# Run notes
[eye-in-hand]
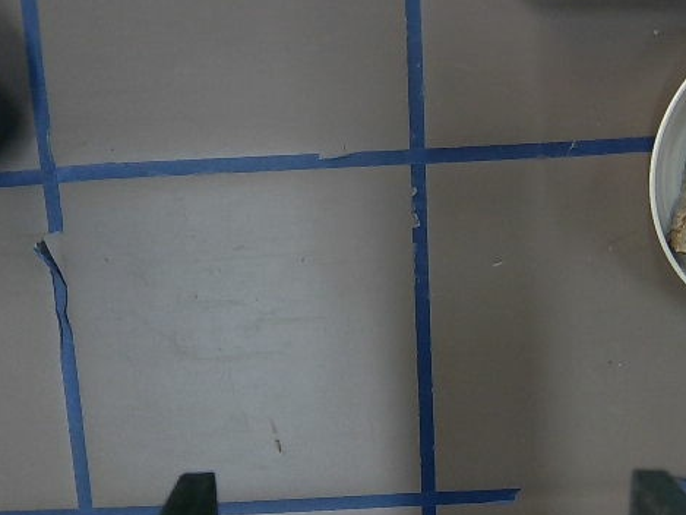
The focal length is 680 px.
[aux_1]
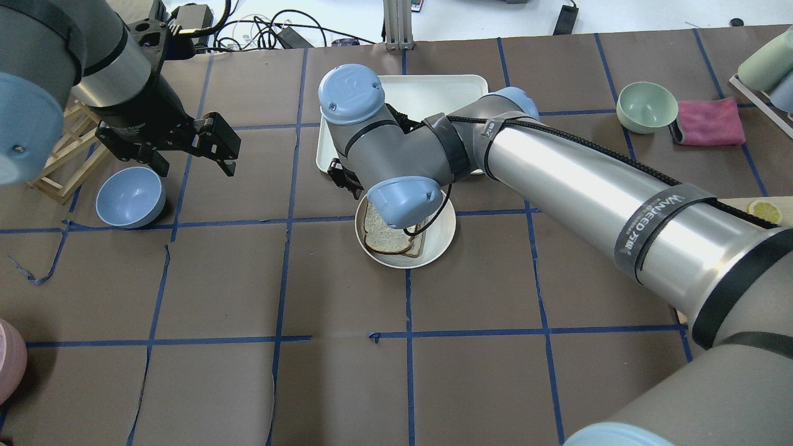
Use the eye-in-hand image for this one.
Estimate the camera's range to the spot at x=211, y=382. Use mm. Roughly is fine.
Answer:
468 millimetres
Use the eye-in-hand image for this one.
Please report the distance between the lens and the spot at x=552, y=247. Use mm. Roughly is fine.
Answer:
446 millimetres
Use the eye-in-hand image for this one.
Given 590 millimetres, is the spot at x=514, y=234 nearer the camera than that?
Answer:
Yes
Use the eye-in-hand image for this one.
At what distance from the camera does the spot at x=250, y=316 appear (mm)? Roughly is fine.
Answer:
459 millimetres
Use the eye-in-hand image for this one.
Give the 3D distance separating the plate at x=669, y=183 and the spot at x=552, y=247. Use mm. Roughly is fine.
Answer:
83 millimetres
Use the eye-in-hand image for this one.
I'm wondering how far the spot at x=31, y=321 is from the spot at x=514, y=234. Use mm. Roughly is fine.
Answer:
328 millimetres
